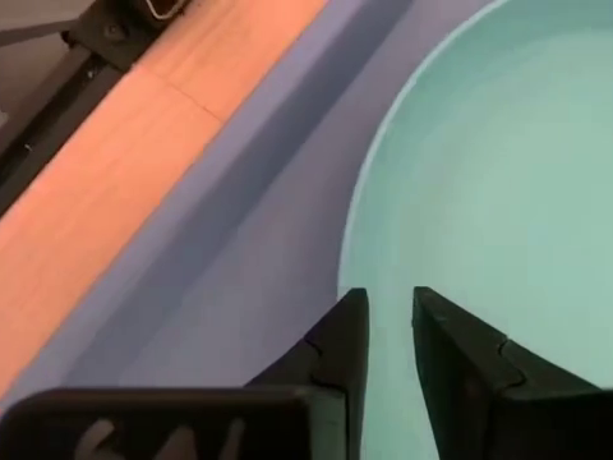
the tray floor near [257, 256] distance from lens: 6.0 inches
the surface at [58, 396] vs the surface at [239, 382] nearer: the surface at [58, 396]
the surface at [120, 187] range from camera: 5.9 inches
the surface at [441, 252] depth from viewpoint: 5.9 inches
depth of the surface at [271, 63]: 6.2 inches
